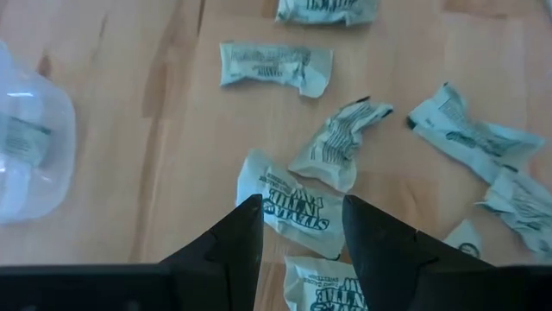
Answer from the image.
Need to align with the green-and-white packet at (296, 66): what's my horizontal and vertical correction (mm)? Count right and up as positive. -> [-1, +51]
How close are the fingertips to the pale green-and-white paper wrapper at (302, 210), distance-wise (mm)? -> 20
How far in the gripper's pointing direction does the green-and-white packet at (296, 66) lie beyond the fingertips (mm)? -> 49
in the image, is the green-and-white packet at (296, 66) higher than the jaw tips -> yes
